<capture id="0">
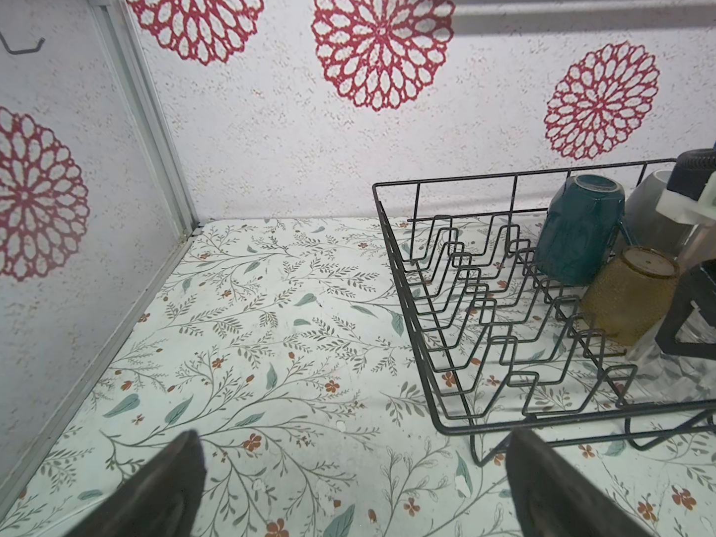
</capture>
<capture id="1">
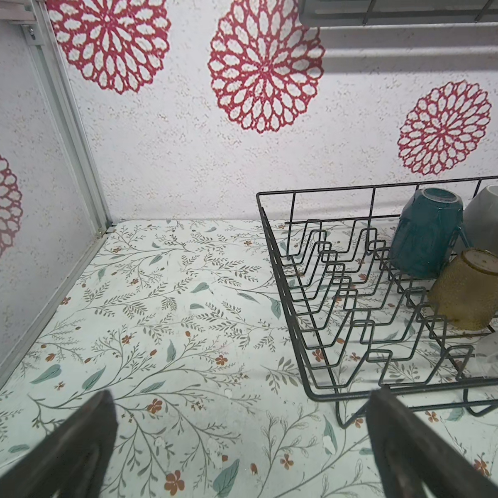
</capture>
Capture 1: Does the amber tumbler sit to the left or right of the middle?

right

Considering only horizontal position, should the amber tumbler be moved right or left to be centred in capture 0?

left

